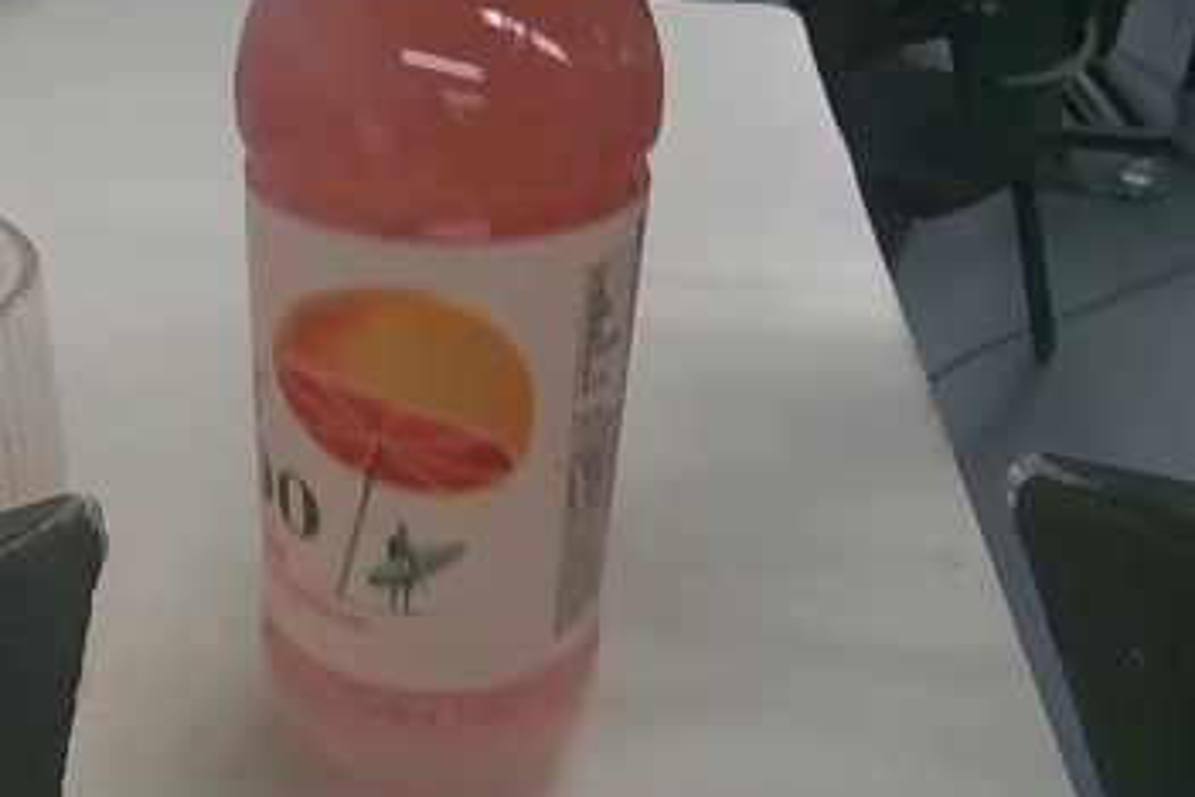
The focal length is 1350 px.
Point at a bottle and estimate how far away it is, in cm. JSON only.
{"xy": [447, 107], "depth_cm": 17.6}
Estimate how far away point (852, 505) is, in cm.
32.9
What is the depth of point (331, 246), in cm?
18.8
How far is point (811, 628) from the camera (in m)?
0.290
